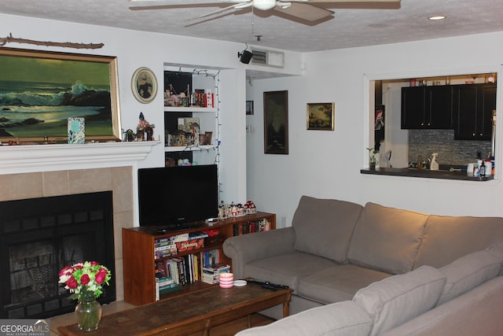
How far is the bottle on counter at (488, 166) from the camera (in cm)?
549.2
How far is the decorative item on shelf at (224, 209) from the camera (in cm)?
576.6
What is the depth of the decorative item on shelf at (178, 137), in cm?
581.2
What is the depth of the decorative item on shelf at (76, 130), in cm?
465.2
